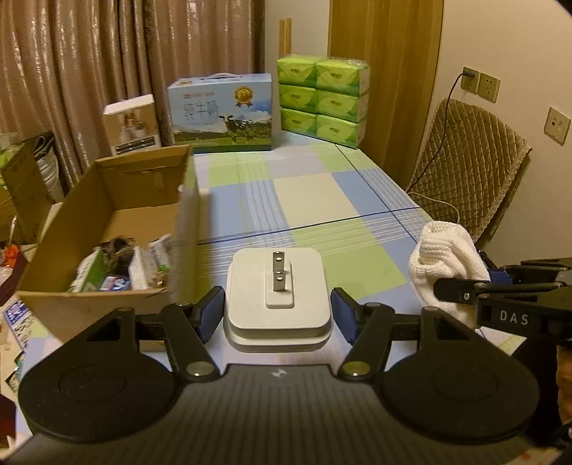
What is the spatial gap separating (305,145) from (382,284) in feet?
1.67

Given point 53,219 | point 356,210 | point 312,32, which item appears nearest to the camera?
point 53,219

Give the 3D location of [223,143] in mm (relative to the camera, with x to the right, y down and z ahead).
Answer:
(-154, -232, 703)

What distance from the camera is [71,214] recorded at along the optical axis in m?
0.34

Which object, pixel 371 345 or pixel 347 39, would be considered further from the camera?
pixel 347 39

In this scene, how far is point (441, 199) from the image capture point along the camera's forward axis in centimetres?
89.5

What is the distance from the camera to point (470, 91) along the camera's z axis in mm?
698

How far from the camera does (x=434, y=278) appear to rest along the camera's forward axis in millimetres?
188

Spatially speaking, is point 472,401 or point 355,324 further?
point 355,324

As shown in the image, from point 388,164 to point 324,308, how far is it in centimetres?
108.0

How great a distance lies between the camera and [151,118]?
0.58m

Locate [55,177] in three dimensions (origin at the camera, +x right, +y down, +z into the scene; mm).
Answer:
(-1314, -293, 1138)

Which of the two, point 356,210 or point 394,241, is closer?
point 394,241

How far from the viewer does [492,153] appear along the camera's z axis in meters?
0.64

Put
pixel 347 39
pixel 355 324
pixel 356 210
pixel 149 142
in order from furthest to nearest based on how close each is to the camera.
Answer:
pixel 347 39 → pixel 149 142 → pixel 356 210 → pixel 355 324

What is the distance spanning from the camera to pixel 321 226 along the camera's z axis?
49.4cm

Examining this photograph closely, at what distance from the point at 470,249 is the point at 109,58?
171.1cm

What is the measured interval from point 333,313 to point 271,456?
103 millimetres

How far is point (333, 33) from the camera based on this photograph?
65.5 centimetres

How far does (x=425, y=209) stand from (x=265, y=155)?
70.9cm

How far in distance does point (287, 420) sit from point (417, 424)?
0.089ft

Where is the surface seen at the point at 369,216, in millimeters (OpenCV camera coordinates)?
(185, -22, 521)

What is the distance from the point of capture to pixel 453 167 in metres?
0.82
